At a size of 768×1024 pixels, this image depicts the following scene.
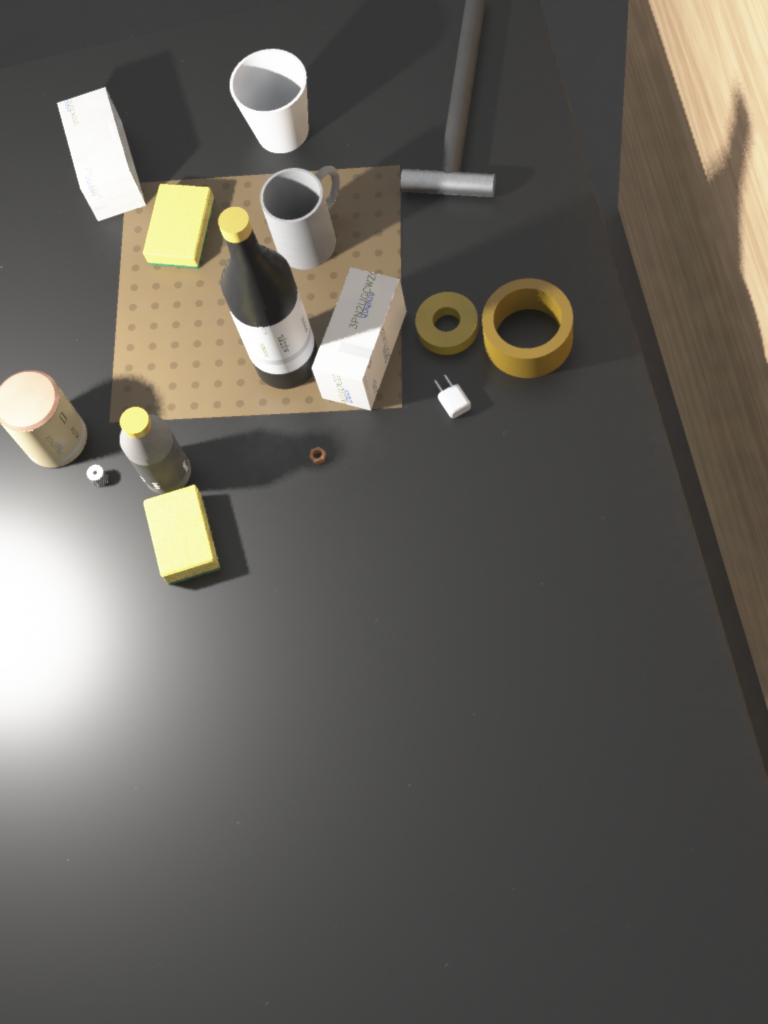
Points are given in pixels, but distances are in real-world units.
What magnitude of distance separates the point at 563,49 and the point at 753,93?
3.988 feet

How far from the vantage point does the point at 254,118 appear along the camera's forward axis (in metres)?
1.781

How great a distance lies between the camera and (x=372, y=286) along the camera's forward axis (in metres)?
1.687

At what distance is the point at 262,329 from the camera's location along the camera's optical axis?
1.605 m

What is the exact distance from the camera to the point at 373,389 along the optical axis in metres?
1.704

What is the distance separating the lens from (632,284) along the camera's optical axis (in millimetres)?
2522

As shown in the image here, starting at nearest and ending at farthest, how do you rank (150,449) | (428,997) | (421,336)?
(428,997)
(150,449)
(421,336)

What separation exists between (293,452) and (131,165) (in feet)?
1.399

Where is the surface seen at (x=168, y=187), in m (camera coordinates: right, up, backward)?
(-0.260, 0.392, -1.826)

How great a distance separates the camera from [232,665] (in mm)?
1628

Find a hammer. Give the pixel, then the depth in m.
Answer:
(457, 123), 1.815 m

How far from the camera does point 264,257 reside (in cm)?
153.6

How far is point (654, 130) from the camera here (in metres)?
2.116

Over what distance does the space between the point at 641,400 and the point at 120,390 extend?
1.968 ft

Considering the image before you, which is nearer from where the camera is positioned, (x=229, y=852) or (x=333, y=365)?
(x=229, y=852)

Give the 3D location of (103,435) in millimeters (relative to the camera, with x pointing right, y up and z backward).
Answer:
(-324, 88, -1747)

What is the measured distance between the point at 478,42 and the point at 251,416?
0.557 metres

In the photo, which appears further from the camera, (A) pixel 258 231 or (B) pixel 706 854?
(A) pixel 258 231
